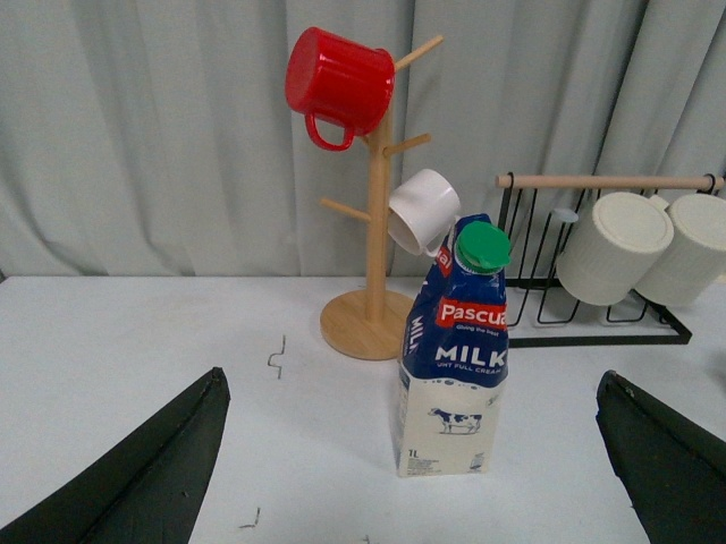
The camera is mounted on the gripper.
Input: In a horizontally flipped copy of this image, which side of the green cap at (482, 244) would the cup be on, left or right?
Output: right
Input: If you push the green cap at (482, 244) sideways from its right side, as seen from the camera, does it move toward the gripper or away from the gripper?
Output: toward the gripper
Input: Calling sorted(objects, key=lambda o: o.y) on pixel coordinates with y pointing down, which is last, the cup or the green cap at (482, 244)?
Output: the green cap
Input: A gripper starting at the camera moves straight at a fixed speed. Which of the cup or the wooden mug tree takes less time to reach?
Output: the cup
